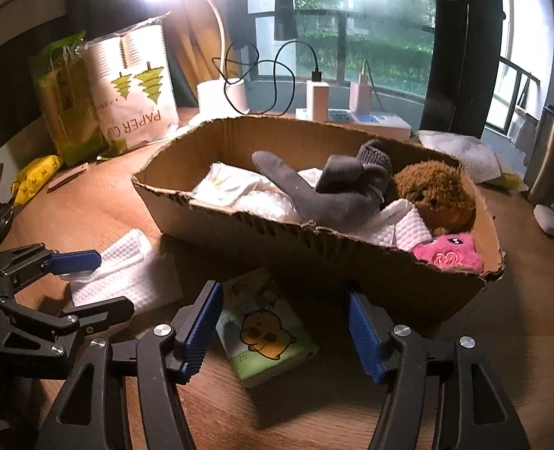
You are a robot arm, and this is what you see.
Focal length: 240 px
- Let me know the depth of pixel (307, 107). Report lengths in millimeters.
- Estimated at 325 millimeters.
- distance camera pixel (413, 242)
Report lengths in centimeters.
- It's 13.5 centimeters away.
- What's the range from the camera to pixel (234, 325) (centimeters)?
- Roughly 12.2 centimeters.
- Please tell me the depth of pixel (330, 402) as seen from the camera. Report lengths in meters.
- I'd say 0.106 meters.
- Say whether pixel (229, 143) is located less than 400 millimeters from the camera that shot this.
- Yep
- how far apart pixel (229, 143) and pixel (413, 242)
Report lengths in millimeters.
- Close to 210 millimeters.
